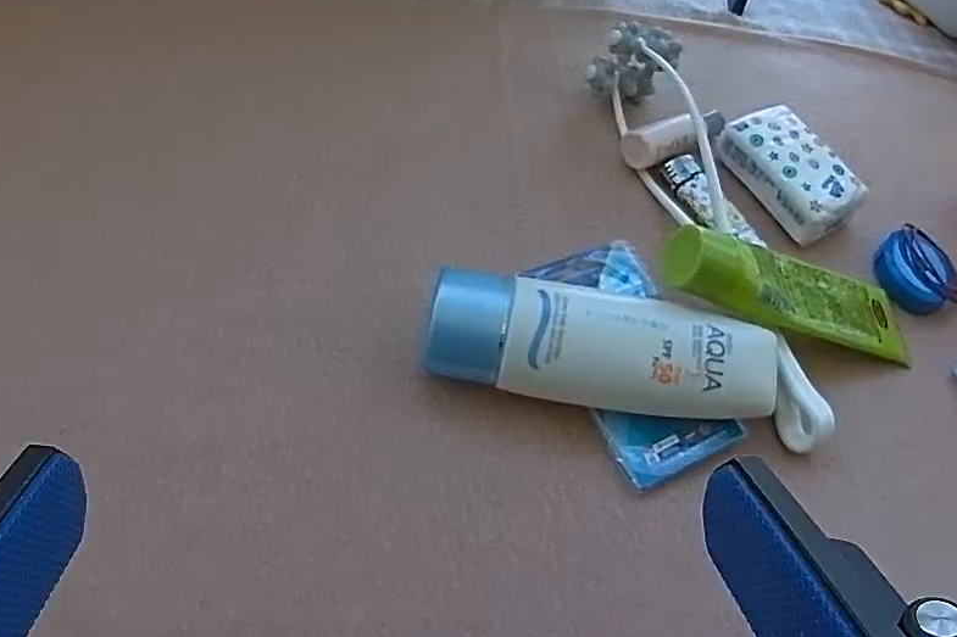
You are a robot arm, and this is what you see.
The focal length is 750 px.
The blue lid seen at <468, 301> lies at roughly 27.9 centimetres from the camera.
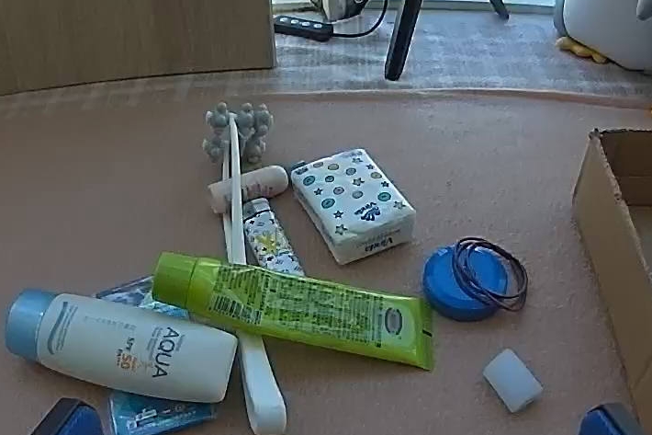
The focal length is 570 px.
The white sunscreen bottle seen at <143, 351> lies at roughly 27.5 centimetres from the camera.
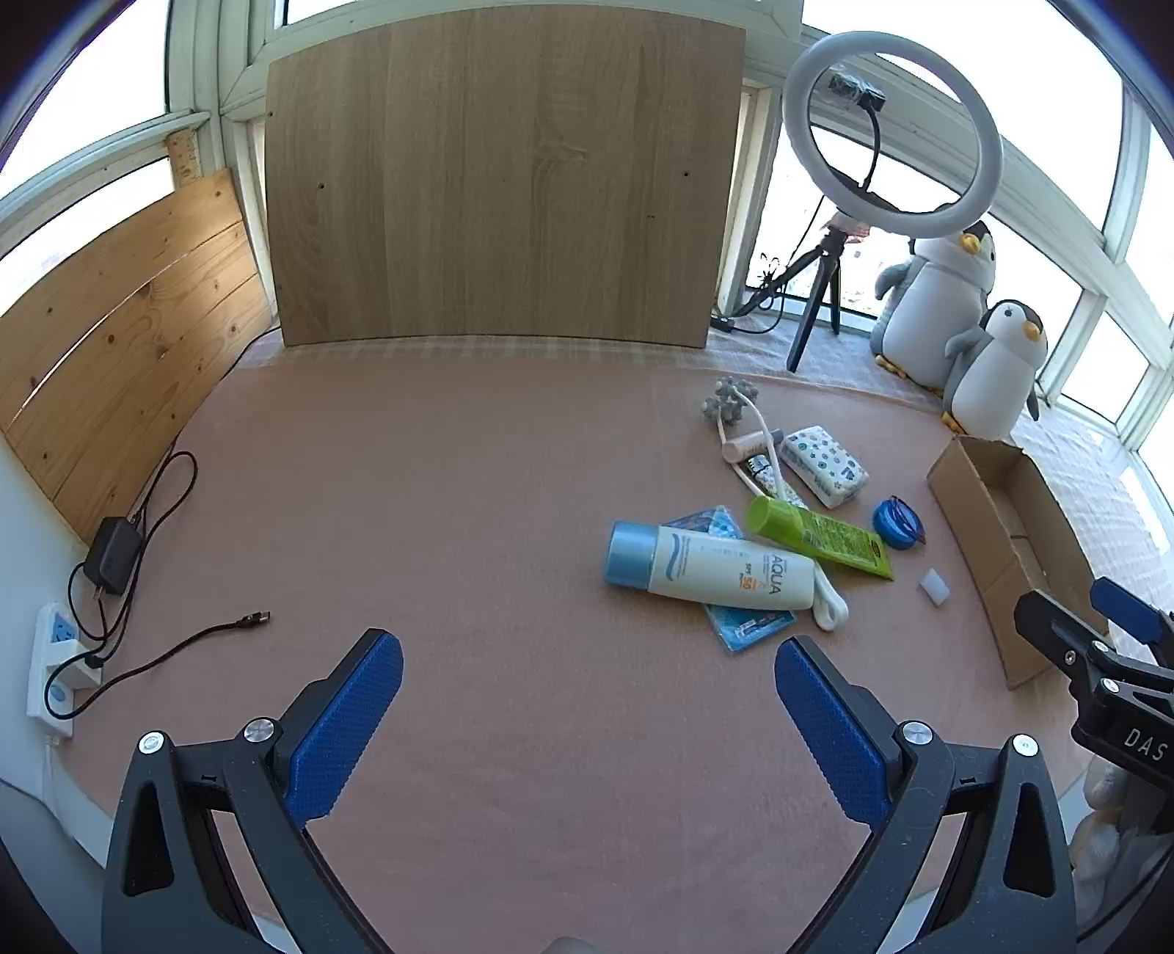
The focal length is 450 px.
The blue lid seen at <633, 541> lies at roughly 28.5 centimetres from the camera.
